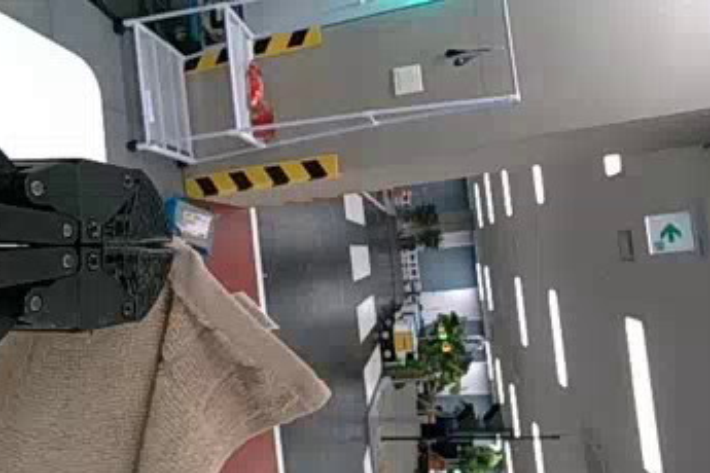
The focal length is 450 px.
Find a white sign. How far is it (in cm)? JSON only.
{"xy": [667, 227], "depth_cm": 254.9}
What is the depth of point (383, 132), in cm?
202.2
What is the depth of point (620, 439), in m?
4.097
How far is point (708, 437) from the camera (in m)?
2.690
